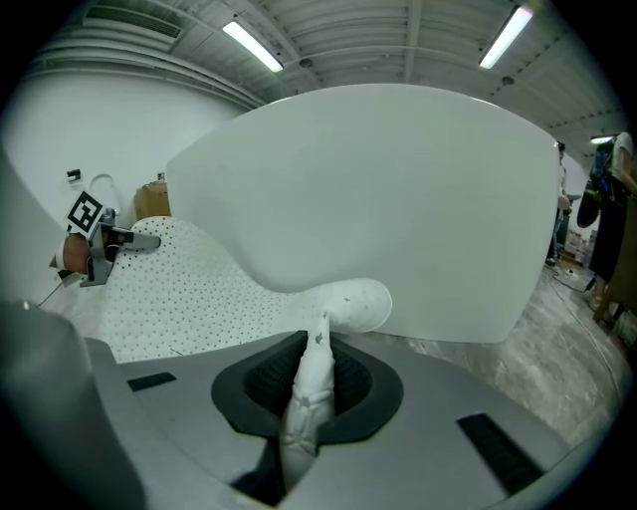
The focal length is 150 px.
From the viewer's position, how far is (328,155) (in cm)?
26.2

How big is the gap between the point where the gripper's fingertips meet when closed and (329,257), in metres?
0.242

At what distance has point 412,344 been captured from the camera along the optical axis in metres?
0.325

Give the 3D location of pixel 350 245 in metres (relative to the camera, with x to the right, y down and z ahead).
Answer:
(0.073, -0.025, 0.312)

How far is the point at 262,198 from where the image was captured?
0.347 metres

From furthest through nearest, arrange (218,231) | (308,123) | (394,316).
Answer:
(218,231) > (394,316) > (308,123)

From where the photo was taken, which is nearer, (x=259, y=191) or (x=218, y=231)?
(x=259, y=191)

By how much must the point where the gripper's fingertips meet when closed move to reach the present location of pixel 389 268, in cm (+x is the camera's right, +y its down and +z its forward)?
(16.2, -2.9, 19.3)

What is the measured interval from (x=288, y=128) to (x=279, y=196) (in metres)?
0.153

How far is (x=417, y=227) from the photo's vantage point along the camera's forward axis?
9.92 inches

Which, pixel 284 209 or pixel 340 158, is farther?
pixel 284 209

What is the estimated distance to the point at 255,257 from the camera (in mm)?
424

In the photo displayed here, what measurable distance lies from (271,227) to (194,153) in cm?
41.9

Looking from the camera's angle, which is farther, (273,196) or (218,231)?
(218,231)

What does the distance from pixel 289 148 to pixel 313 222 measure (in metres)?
0.171

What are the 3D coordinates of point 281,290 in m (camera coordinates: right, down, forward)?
(-0.103, 0.098, 0.434)

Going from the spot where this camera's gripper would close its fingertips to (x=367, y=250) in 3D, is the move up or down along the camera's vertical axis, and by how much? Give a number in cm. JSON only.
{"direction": "up", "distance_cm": 6.7}

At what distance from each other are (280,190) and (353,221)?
0.179 m

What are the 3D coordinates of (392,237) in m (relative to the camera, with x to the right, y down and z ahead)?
(0.150, -0.039, 0.276)

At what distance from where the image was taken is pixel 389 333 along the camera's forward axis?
356 mm

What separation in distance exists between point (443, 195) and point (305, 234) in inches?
11.48

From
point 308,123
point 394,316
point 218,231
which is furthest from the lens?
point 218,231

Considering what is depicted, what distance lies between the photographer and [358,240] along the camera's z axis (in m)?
0.303

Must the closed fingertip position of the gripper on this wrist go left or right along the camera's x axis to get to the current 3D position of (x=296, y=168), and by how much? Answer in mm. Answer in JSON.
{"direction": "left", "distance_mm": 35}

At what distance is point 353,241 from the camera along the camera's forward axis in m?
0.307

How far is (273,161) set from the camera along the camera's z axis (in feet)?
0.996

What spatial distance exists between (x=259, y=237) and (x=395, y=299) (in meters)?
0.376
